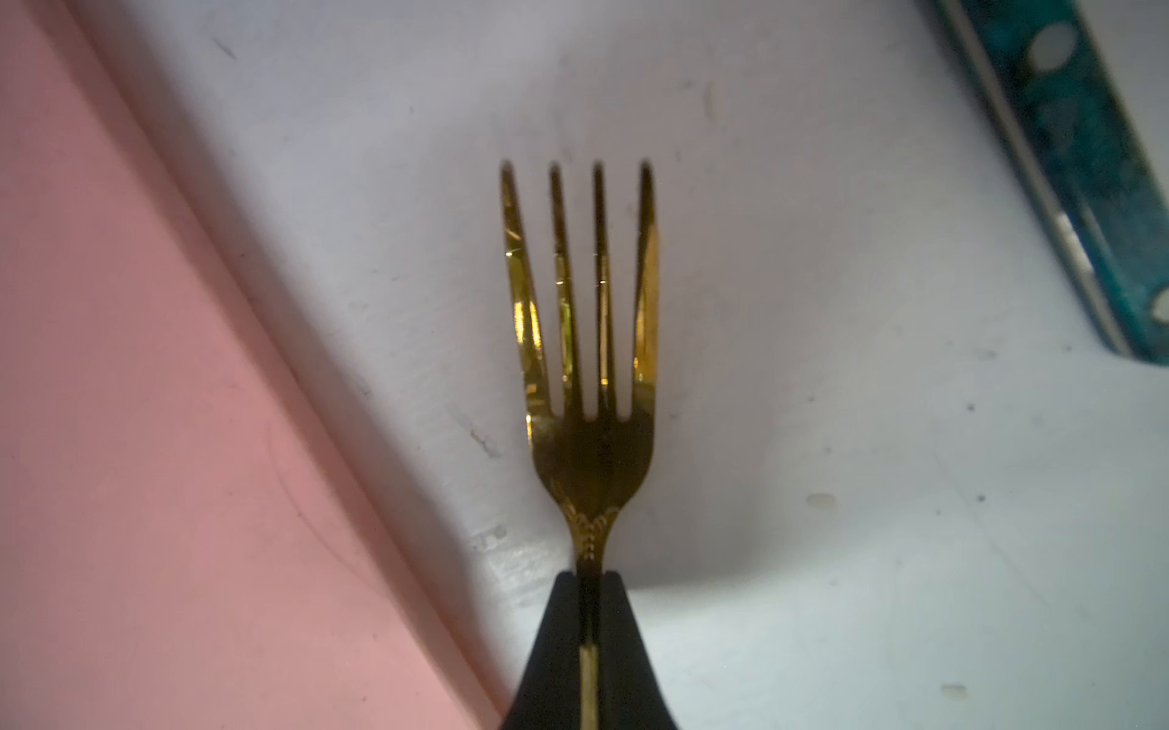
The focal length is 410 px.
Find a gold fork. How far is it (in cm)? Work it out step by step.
Location: (590, 454)
Endpoints: (531, 447), (653, 438)
Span in the image = √((653 - 531)² + (447 - 438)²) = 122 px
Physical span ≈ 2.7 cm
Depth = focal length × physical span / span in the image = 410 × 2.7 / 122 = 9.1 cm
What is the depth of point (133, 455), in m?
0.101
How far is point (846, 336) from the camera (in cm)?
8.4
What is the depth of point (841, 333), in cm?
8.4
